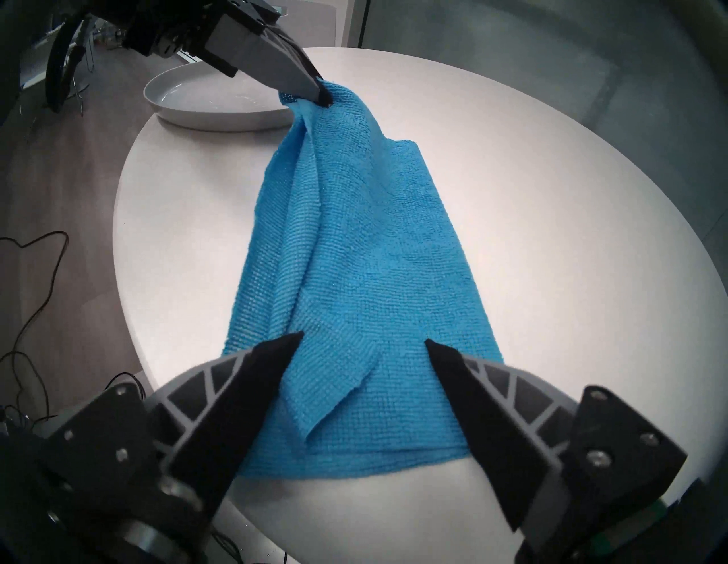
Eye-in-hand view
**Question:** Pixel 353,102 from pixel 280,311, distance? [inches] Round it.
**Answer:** ~6 inches.

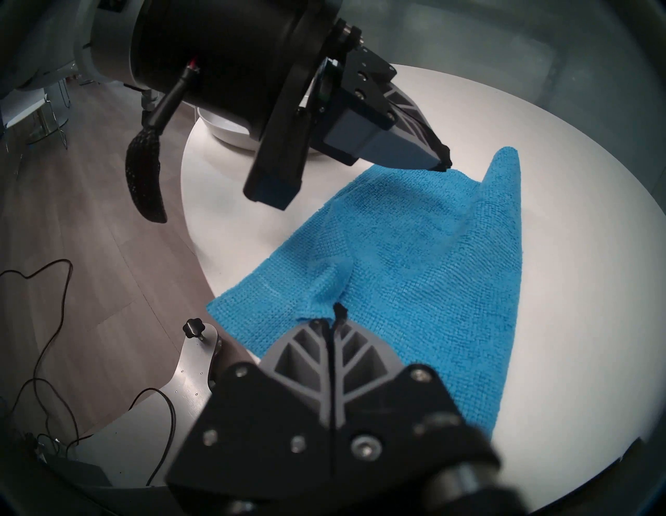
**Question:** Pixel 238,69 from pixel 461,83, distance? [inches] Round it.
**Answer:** ~27 inches.

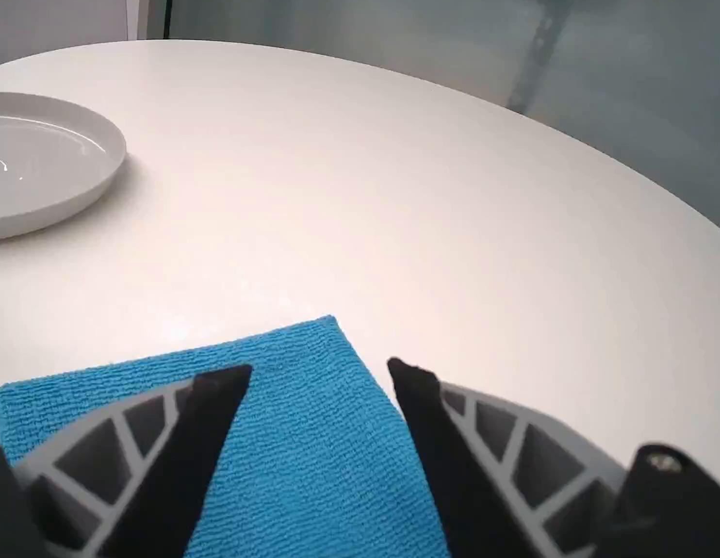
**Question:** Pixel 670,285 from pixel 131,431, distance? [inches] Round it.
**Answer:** ~18 inches.

